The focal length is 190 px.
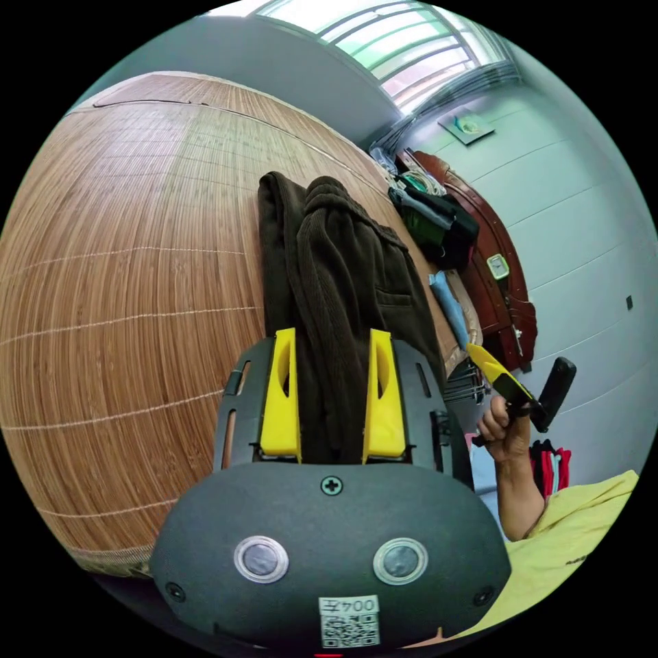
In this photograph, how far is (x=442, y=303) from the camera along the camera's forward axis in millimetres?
706

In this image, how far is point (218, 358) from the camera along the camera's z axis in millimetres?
137

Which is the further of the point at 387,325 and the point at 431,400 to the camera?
the point at 387,325

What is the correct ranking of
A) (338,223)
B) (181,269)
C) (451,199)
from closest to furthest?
(181,269)
(338,223)
(451,199)

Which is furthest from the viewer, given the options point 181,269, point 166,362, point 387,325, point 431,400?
point 387,325

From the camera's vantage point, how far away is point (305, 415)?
0.14 meters

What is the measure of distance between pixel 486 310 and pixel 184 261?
1.59m

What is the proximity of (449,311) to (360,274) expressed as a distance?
67.9 centimetres

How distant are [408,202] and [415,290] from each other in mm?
743

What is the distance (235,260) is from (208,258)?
2.9cm

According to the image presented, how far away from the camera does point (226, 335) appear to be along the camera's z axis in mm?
148

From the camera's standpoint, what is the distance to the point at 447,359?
0.54 metres

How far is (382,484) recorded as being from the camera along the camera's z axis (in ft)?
0.15

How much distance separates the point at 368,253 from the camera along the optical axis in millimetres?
207

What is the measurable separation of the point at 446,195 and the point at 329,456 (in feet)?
4.82

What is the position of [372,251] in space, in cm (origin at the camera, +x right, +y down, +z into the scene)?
(4.9, -9.9, 21.2)

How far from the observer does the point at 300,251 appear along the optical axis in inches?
6.60

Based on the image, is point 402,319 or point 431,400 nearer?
point 431,400

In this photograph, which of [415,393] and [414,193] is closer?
[415,393]

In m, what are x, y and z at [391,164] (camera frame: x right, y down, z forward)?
(0.579, -1.642, 1.381)

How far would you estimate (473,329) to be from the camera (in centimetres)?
108.5

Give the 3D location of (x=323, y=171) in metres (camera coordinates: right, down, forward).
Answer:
(-0.021, -0.437, 0.409)

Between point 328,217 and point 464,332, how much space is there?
773 millimetres
